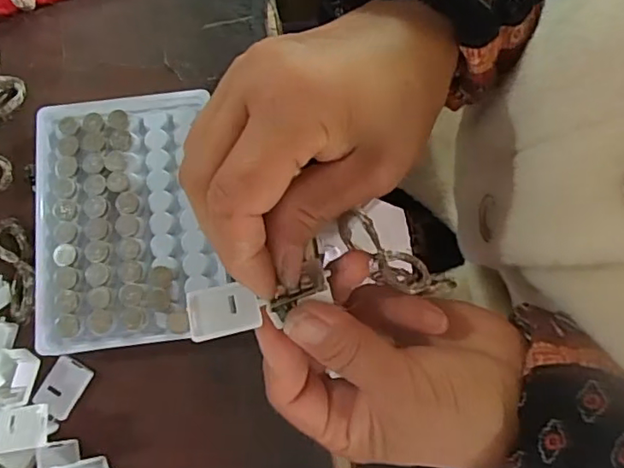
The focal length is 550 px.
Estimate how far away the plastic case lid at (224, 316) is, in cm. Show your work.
Opposite edges: (188, 320), (261, 304)
Physical size ≈ 2.8 cm
Size in the image = √((261 − 188)² + (320 − 304)²) = 75 px
Distance from the camera = focal length × physical size ÷ size in the image = 550 × 2.8 ÷ 75 = 20.5 cm
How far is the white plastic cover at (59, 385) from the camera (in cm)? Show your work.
Opposite edges: (83, 365), (49, 418)
Physical size ≈ 3.2 cm
Size in the image = √((83 − 49)² + (418 − 365)²) = 63 px
Distance from the camera = focal length × physical size ÷ size in the image = 550 × 3.2 ÷ 63 = 27.9 cm
